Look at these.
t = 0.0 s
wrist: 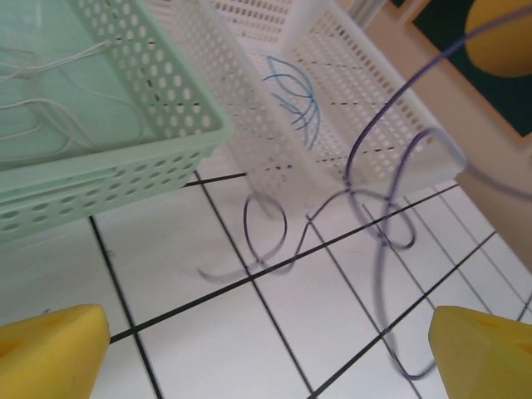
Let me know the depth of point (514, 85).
21.9 inches.
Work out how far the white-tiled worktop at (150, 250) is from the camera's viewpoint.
9.7 inches.
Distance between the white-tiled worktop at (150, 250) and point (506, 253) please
22.3 inches.
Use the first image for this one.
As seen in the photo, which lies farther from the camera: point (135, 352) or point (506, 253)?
Point (506, 253).
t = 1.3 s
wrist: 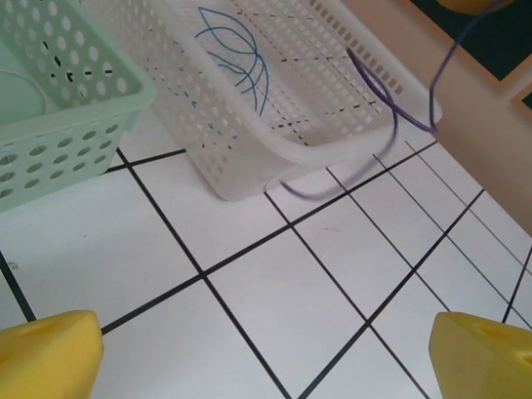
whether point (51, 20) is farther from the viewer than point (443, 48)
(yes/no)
No.
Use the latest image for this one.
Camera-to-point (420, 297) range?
14.3 inches.
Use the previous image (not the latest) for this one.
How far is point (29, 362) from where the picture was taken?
2.6 inches.
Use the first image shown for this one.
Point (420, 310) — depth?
14.1 inches.
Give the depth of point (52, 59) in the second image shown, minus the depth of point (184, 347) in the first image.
1.6 inches.
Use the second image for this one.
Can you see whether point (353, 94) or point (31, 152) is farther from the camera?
Point (353, 94).
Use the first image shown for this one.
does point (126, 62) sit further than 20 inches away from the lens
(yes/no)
No.
